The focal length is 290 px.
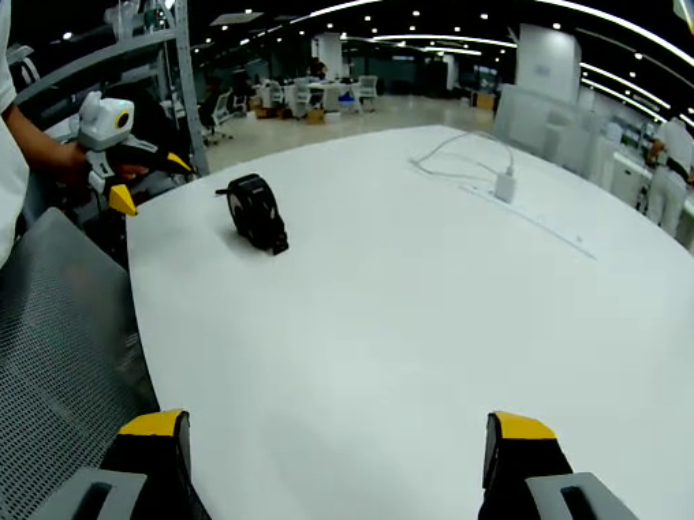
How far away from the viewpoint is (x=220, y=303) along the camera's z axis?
0.920ft

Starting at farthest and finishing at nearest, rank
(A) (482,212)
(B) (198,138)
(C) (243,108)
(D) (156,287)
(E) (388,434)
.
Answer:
(C) (243,108) > (B) (198,138) > (A) (482,212) > (D) (156,287) > (E) (388,434)

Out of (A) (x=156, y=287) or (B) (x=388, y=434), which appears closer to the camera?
(B) (x=388, y=434)

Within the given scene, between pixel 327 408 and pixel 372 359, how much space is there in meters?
0.06

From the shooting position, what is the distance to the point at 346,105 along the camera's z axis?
12.722ft

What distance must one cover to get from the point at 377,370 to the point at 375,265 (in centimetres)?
13.6

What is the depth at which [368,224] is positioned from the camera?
15.85 inches

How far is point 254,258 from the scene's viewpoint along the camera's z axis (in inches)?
13.39

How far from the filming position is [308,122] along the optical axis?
12.262ft

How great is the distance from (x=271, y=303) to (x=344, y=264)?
97 mm

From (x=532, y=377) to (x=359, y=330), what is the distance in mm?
169

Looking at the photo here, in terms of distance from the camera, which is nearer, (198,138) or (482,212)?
(482,212)

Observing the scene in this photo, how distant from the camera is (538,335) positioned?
0.808 ft

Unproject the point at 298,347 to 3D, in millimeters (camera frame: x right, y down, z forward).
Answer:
(-42, 76, 241)

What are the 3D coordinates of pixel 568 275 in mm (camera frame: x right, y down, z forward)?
(316, 17, 323)

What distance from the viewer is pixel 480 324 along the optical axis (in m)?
0.26

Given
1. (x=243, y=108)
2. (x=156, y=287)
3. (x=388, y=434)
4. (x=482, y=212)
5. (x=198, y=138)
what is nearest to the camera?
(x=388, y=434)

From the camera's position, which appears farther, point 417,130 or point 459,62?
point 459,62

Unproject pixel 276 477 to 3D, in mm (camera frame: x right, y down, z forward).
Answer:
(-46, 146, 151)

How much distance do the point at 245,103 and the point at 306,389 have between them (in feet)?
17.34

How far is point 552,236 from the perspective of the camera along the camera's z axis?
1.313 feet

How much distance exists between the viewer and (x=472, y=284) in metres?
0.31

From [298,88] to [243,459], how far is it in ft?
14.13
